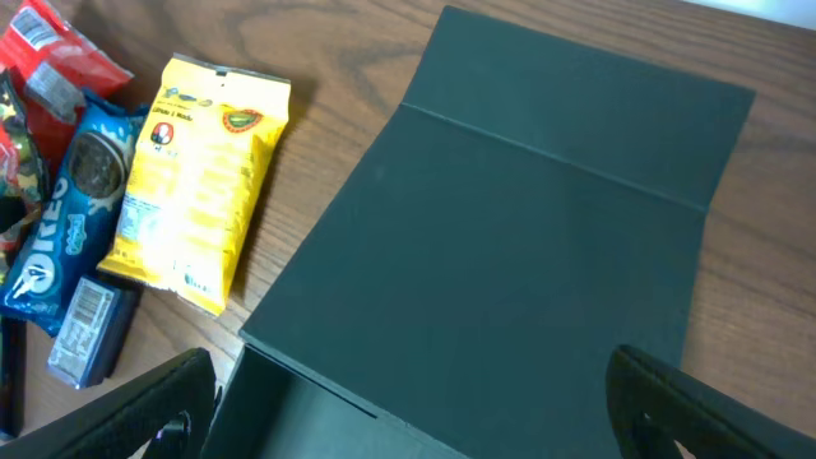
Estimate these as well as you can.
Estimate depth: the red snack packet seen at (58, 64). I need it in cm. Looking through the camera, the red snack packet seen at (58, 64) is about 31.5 cm away.
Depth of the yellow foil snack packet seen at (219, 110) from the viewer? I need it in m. Along the camera's viewing axis, the yellow foil snack packet seen at (219, 110) is 0.294 m out.
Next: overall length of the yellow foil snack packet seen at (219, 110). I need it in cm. The maximum extent of the yellow foil snack packet seen at (219, 110) is roughly 16.8 cm.
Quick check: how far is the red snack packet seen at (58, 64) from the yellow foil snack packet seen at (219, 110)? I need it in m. The red snack packet seen at (58, 64) and the yellow foil snack packet seen at (219, 110) are 0.143 m apart.
